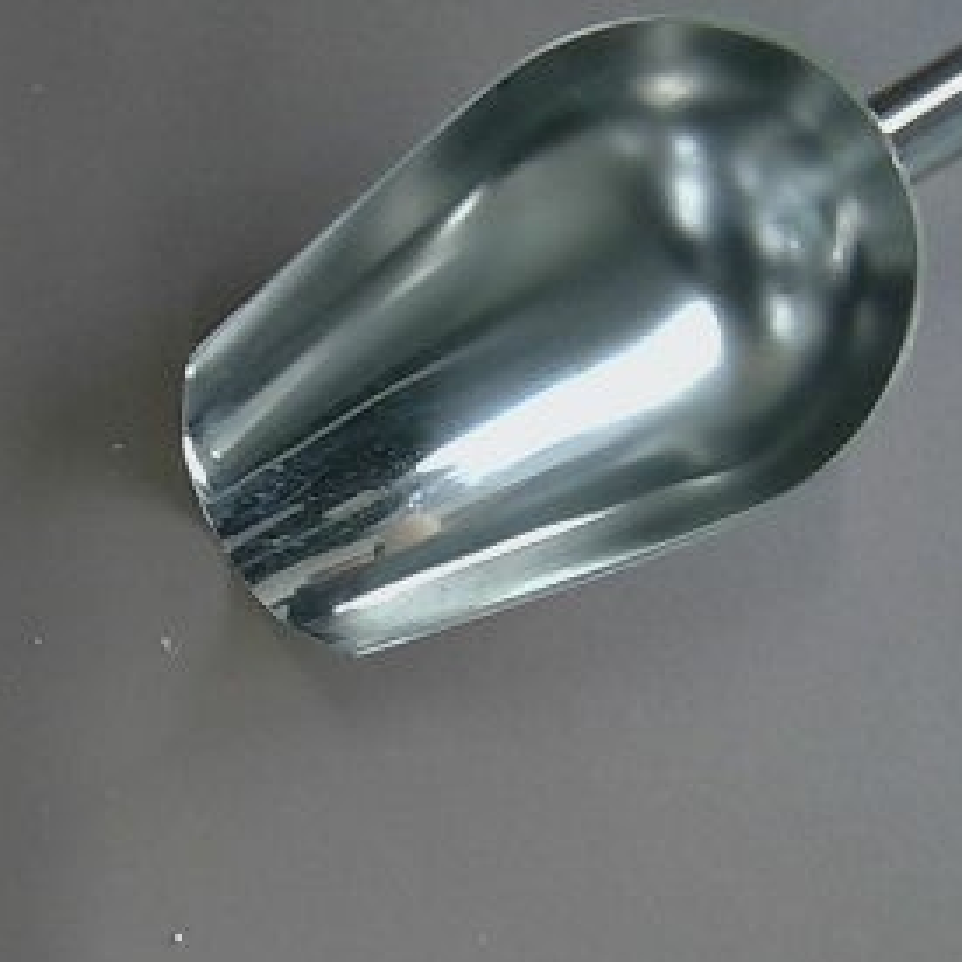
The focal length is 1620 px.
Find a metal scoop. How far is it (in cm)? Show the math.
Location: (617, 306)
Edge pixels: (630, 21), (905, 344)
Apparent size = √((905 - 630)² + (344 - 21)²) = 424 px
Real size ≈ 8.1 cm
Depth = focal length × real size / apparent size = 1620 × 8.1 / 424 = 30.9 cm
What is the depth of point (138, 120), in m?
0.34
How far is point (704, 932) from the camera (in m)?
0.34
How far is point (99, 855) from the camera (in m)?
0.34
